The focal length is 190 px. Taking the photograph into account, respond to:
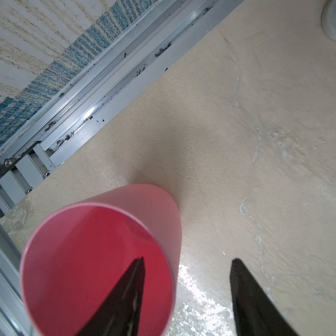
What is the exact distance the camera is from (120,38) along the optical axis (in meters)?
0.225

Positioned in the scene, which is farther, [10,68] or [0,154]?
[0,154]

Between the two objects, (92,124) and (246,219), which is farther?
(92,124)

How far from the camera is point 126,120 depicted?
193 mm

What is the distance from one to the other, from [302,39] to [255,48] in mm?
42

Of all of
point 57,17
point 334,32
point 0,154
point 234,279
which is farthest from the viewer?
point 0,154

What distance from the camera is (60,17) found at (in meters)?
0.175

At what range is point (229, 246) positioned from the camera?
18.4cm

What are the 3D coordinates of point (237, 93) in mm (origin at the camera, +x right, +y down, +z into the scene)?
(67, -66, 170)

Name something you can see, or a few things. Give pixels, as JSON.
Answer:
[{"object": "cup", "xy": [103, 262]}]

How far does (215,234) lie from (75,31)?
0.235 metres

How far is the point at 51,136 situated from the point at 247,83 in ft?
0.737

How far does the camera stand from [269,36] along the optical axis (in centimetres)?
16.0

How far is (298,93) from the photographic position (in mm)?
160

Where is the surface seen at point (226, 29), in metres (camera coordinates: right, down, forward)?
(0.055, -0.121, 0.168)

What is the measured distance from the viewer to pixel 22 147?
26.2 cm

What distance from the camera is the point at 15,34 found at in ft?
0.545

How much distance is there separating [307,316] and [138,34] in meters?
0.331
